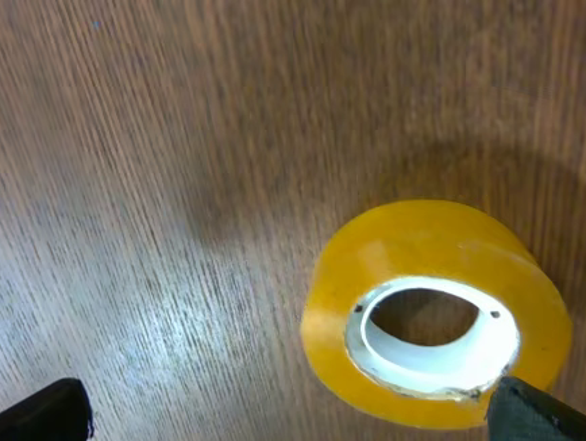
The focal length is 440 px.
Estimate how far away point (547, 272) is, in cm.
10.6
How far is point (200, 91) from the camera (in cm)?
9.9
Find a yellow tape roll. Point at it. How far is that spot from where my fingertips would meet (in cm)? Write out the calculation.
Where the fingertips would meet: at (289, 400), depth ≈ 9.5 cm
Yellow tape roll: at (423, 244), depth ≈ 8.9 cm
Ahead = object depth - fingertip depth = 8.9 - 9.5 = -0.6 cm
Right of the fingertips ≈ 2.7 cm
Down from the fingertips ≈ -3.4 cm
Total distance = √(ahead² + right² + down²) = √((-0.6)² + 2.7² + (-3.4)²) = 4.4 cm
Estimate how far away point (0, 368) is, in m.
0.149
